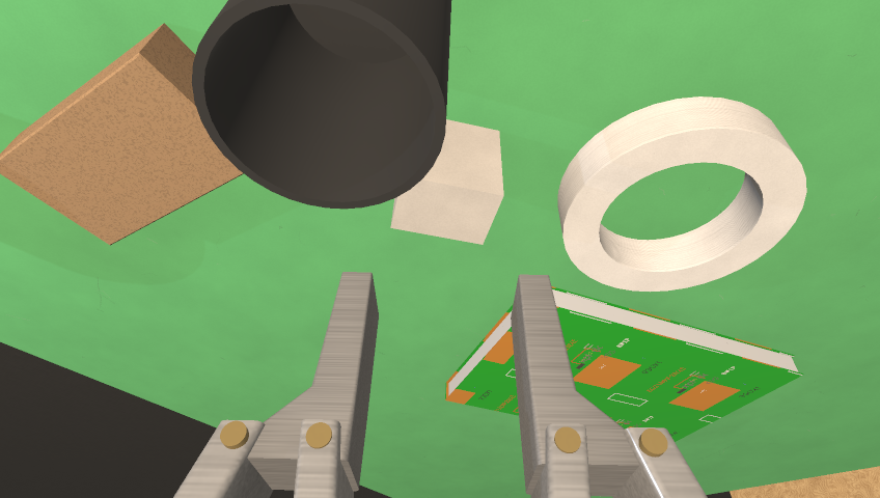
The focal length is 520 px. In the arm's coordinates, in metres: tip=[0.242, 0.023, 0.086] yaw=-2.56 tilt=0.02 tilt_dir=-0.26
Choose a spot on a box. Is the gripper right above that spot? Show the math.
Box: at (122, 144)
Going straight down, the gripper lands at: (454, 34)
Error right in the image ≈ -0.145 m
Error up in the image ≈ -0.040 m
Image right, in the arm's axes = (cos(yaw), sin(yaw)) = (cos(-2.56), sin(-2.56)) = (-0.836, -0.549)
Image up, in the arm's axes = (-sin(yaw), cos(yaw)) = (0.549, -0.836)
Move = error right × image right + error up × image up = -0.145 × (-0.836, -0.549) + (-0.040) × (0.549, -0.836) = (0.099, 0.113) m
Goal = tip + move = (0.242, 0.023) + (0.099, 0.113) = (0.341, 0.136) m
Length of the move = √(0.099² + 0.113²) = 0.150 m
Lined up (within 0.02 m)? 0.150 ≥ 0.02, so no
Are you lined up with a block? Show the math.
Block: at (457, 188)
Going straight down, the gripper lands at: (454, 34)
Error right in the image ≈ 0.003 m
Error up in the image ≈ -0.044 m
Image right, in the arm's axes = (cos(yaw), sin(yaw)) = (cos(-2.56), sin(-2.56)) = (-0.836, -0.549)
Image up, in the arm's axes = (-sin(yaw), cos(yaw)) = (0.549, -0.836)
Move = error right × image right + error up × image up = 0.003 × (-0.836, -0.549) + (-0.044) × (0.549, -0.836) = (-0.027, 0.035) m
Goal = tip + move = (0.242, 0.023) + (-0.027, 0.035) = (0.215, 0.058) m
Length of the move = √((-0.027)² + 0.035²) = 0.044 m
Lined up (within 0.02 m)? 0.044 ≥ 0.02, so no
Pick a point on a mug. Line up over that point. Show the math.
Mug: at (327, 94)
Going straight down, the gripper lands at: (454, 34)
Error right in the image ≈ -0.047 m
Error up in the image ≈ -0.008 m
Image right, in the arm's axes = (cos(yaw), sin(yaw)) = (cos(-2.56), sin(-2.56)) = (-0.836, -0.549)
Image up, in the arm's axes = (-sin(yaw), cos(yaw)) = (0.549, -0.836)
Move = error right × image right + error up × image up = -0.047 × (-0.836, -0.549) + (-0.008) × (0.549, -0.836) = (0.035, 0.032) m
Goal = tip + move = (0.242, 0.023) + (0.035, 0.032) = (0.277, 0.055) m
Length of the move = √(0.035² + 0.032²) = 0.047 m
Lined up already (within 0.02 m)? 0.047 ≥ 0.02, so no
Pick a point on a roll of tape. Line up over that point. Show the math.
Roll of tape: at (670, 145)
Going straight down, the gripper lands at: (454, 34)
Error right in the image ≈ 0.095 m
Error up in the image ≈ -0.036 m
Image right, in the arm's axes = (cos(yaw), sin(yaw)) = (cos(-2.56), sin(-2.56)) = (-0.836, -0.549)
Image up, in the arm's axes = (-sin(yaw), cos(yaw)) = (0.549, -0.836)
Move = error right × image right + error up × image up = 0.095 × (-0.836, -0.549) + (-0.036) × (0.549, -0.836) = (-0.099, -0.022) m
Goal = tip + move = (0.242, 0.023) + (-0.099, -0.022) = (0.143, 0.001) m
Length of the move = √((-0.099)² + (-0.022)²) = 0.101 m
Lined up already (within 0.02 m)? 0.101 ≥ 0.02, so no
